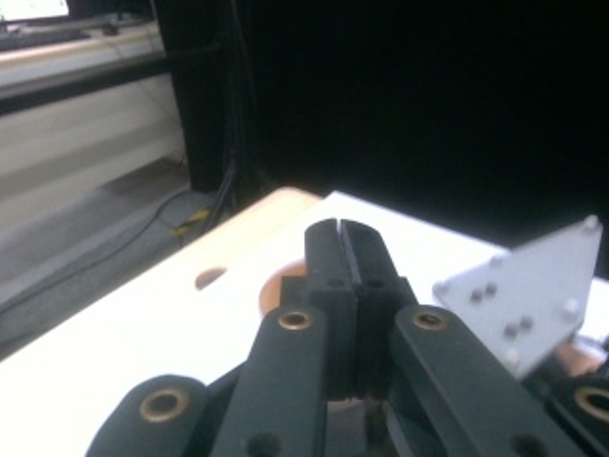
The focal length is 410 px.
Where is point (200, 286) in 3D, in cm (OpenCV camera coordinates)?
(-12.8, 7.2, 50.9)

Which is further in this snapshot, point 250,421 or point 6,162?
point 6,162

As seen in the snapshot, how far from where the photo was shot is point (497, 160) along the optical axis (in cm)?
92.7

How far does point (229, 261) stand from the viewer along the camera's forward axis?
55.0 cm

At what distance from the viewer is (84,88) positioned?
1.015m

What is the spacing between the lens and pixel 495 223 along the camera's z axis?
0.994 m

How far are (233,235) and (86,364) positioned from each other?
257 millimetres

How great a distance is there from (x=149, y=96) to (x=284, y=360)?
1.800 m

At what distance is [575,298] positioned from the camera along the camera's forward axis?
161mm

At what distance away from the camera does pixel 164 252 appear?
1641mm

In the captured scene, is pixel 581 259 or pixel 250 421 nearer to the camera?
pixel 250 421

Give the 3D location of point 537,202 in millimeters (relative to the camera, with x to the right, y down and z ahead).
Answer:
(511, -56, 908)

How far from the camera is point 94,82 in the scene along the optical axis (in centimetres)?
103.1

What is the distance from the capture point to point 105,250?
1.640 metres

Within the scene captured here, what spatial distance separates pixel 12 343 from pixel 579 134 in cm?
159.6

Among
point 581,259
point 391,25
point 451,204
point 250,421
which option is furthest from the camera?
point 451,204

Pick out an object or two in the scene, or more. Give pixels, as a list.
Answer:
- cap [273,290]

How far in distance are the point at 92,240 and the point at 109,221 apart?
14.0 cm
